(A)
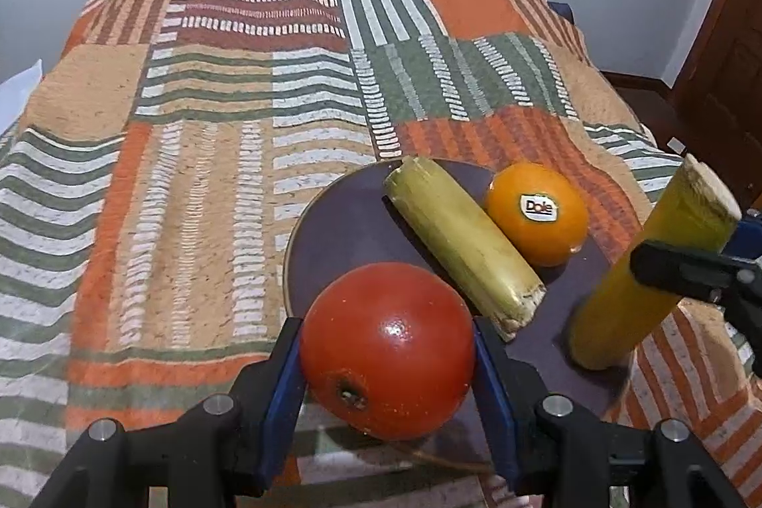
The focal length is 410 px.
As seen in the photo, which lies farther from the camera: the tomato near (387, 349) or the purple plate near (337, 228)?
the purple plate
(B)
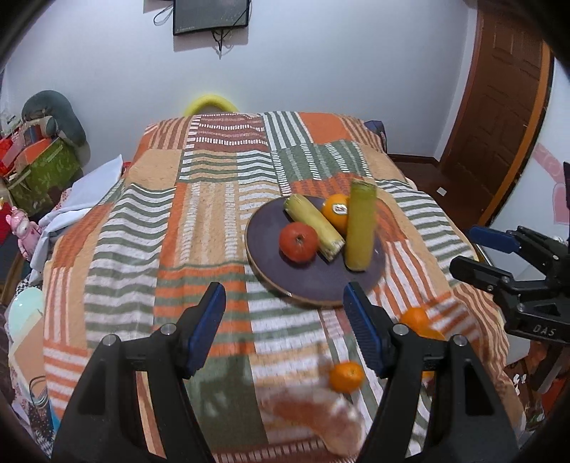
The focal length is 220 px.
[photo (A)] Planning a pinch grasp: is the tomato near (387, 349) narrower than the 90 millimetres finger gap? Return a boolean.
true
